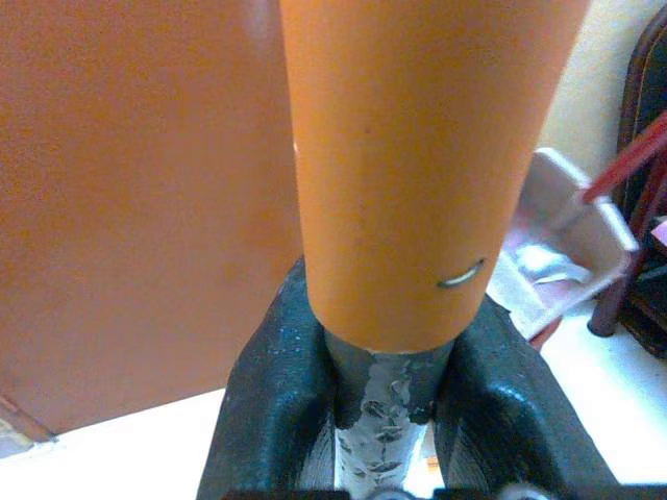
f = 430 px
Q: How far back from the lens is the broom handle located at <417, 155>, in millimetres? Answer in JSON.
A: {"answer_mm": 48}
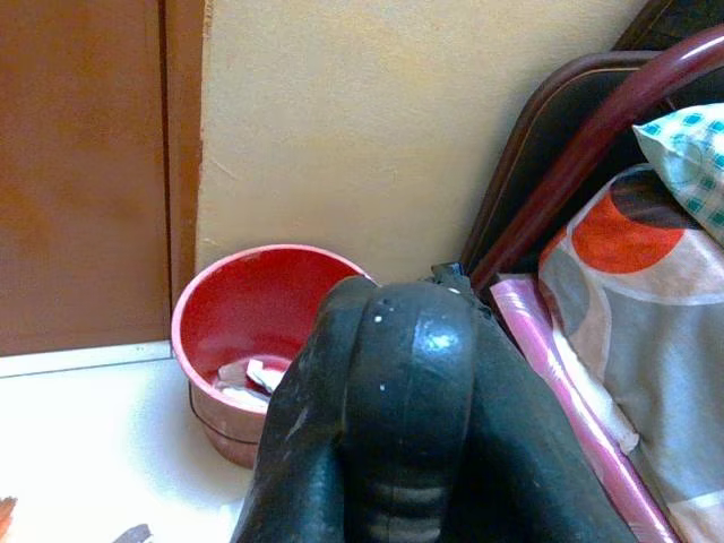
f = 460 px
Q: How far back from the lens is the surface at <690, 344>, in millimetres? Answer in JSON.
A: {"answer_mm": 500}
